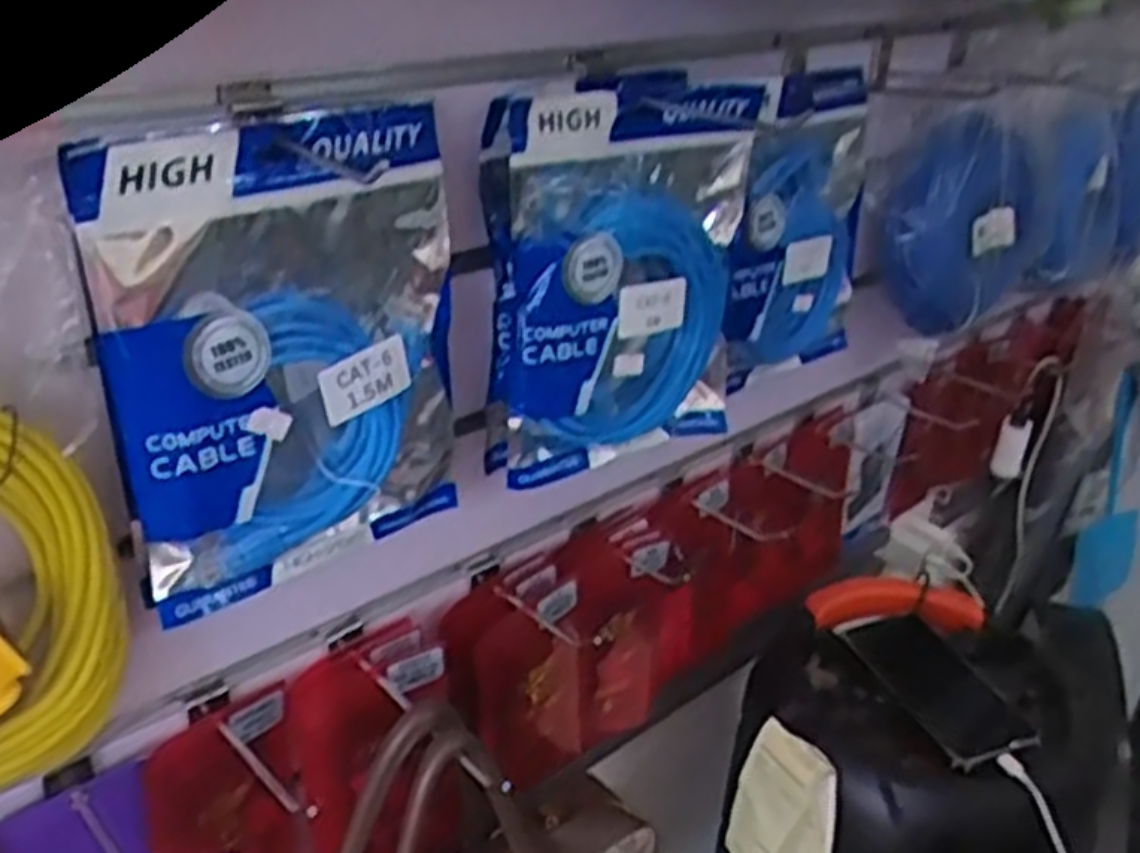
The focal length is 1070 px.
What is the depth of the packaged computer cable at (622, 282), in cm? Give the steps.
Opposite edges: (619, 77), (617, 457)
Physical size: about 22.0 cm
Size in the image = sqrt((619 - 617)^2 + (457 - 77)^2) = 380 px
Depth = focal length * physical size / size in the image = 1070 * 22.0 / 380 = 61.9 cm
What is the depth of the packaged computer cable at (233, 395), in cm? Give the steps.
Opposite edges: (91, 139), (189, 622)
Physical size: about 23.3 cm
Size in the image = sqrt((189 - 91)^2 + (622 - 139)^2) = 493 px
Depth = focal length * physical size / size in the image = 1070 * 23.3 / 493 = 50.6 cm
